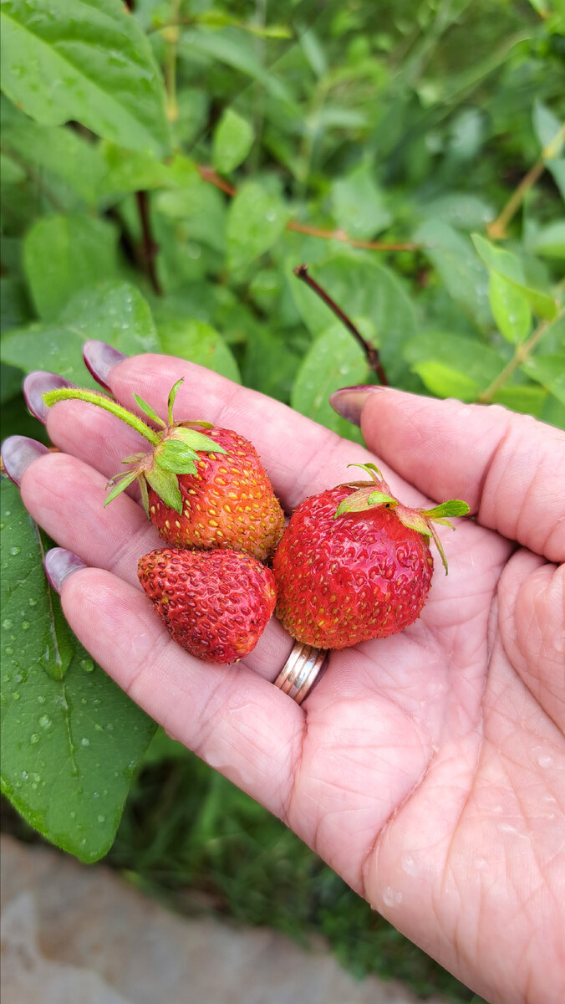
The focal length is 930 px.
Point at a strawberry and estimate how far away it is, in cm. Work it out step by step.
Pixel: (195, 480)
Edge pixels: (64, 387), (277, 542)
Apparent size = √((277 − 64)² + (542 − 387)²) = 263 px
Actual size ≈ 5.2 cm
Depth = focal length × actual size ÷ apparent size = 930 × 5.2 ÷ 263 = 18.4 cm
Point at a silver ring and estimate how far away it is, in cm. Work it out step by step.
Pixel: (301, 671)
Edge pixels: (288, 694), (313, 647)
Apparent size = √((313 − 288)² + (694 − 647)²) = 53 px
Actual size ≈ 1.1 cm
Depth = focal length × actual size ÷ apparent size = 930 × 1.1 ÷ 53 = 19.3 cm
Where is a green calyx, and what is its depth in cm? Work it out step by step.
Pixel: (164, 443)
Edge pixels: (61, 387), (195, 472)
Apparent size = √((195 − 61)² + (472 − 387)²) = 159 px
Actual size ≈ 3.1 cm
Depth = focal length × actual size ÷ apparent size = 930 × 3.1 ÷ 159 = 18.1 cm
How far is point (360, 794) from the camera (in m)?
0.178
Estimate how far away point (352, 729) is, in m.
0.183
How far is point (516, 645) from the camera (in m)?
0.191
